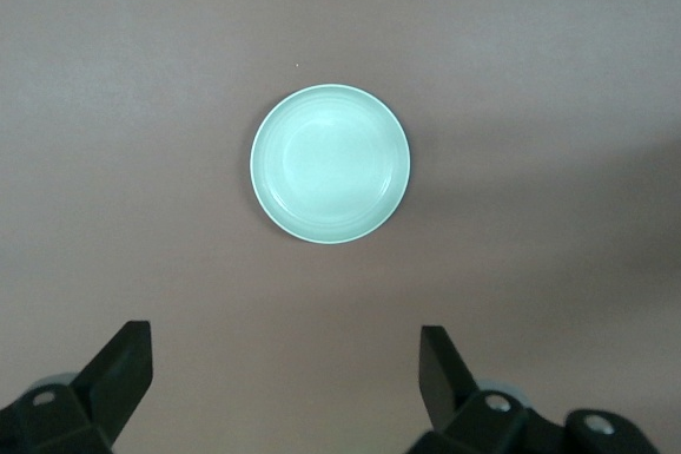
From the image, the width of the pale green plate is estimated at 178 millimeters.
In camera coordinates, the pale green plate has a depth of 530 millimeters.
